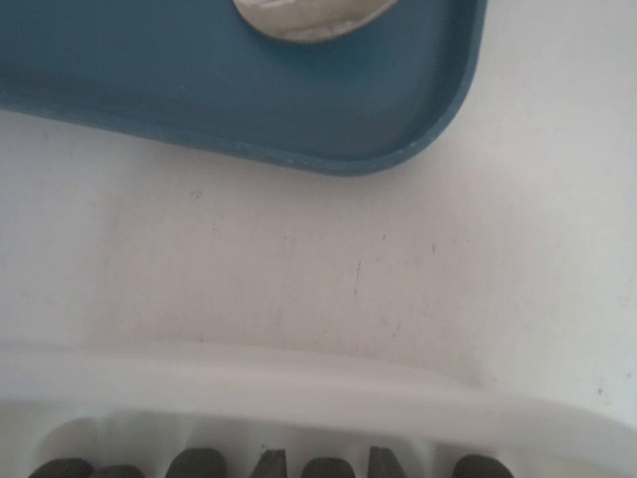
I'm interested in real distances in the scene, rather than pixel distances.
[INFO] d(the point at column 531, row 195, the point at column 105, row 9): 14.4 centimetres
[INFO] depth of the point at column 200, row 33: 10.8 centimetres
[INFO] the point at column 440, row 240 observed depth: 11.5 centimetres
